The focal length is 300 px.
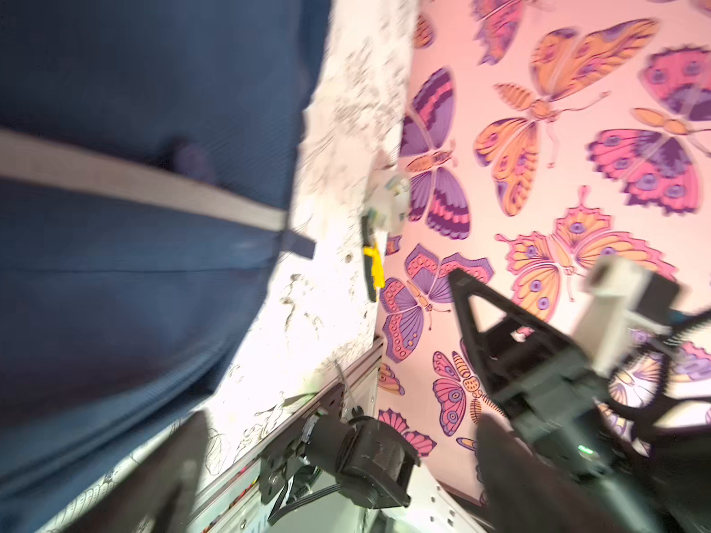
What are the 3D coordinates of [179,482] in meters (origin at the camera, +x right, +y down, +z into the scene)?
(-0.042, 0.048, 0.070)

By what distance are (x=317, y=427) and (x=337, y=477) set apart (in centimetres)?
6.5

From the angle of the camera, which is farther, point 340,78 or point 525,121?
point 525,121

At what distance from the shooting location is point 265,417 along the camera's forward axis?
35.6cm

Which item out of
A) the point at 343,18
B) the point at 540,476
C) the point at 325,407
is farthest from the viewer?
the point at 325,407

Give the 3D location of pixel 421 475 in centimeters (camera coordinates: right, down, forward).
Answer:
(8.4, 25.1, 39.3)

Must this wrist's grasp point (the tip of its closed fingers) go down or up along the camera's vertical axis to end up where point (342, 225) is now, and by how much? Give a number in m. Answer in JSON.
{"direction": "up", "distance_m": 0.106}

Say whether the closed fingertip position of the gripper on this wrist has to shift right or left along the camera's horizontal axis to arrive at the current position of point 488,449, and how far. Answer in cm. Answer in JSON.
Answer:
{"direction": "right", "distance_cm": 4.6}

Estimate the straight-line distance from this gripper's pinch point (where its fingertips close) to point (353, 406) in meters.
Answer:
0.538

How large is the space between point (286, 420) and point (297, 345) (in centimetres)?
9.8

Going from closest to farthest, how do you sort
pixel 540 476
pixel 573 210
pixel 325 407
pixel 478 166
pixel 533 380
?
pixel 540 476, pixel 533 380, pixel 325 407, pixel 573 210, pixel 478 166

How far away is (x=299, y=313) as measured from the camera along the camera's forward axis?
1.259 feet

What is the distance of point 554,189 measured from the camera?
55.6cm

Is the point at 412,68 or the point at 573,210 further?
the point at 412,68

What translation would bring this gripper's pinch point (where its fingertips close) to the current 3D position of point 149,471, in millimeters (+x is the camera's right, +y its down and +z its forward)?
(-40, -7, -31)

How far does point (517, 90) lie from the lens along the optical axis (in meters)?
0.567

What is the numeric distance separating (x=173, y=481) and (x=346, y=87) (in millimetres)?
423

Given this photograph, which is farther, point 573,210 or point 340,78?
point 573,210

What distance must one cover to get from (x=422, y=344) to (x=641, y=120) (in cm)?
52.8

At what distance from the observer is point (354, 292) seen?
527mm

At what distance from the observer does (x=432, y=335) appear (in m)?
0.675

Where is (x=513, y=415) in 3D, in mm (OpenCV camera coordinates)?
(108, 95, 213)

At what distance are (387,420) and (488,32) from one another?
2.658 feet

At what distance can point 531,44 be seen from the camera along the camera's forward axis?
551mm

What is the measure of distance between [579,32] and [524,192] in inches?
10.14

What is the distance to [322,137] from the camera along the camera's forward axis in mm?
363

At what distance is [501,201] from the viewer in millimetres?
594
